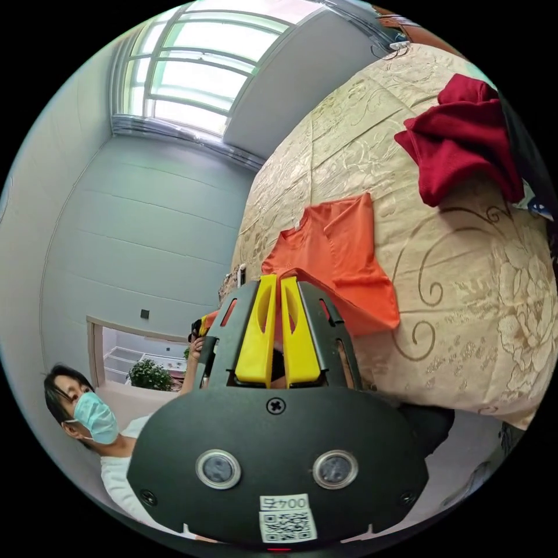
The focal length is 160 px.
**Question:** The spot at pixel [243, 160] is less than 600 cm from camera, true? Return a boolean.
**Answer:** True

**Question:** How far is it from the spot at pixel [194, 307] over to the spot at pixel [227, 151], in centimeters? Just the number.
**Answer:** 271.2

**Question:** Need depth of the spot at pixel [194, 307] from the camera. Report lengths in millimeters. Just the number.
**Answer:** 2122

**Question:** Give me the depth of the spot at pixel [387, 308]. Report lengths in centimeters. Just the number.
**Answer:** 35.3

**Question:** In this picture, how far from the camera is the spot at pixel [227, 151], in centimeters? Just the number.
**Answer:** 223.7

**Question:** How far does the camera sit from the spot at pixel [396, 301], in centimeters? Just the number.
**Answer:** 34.5

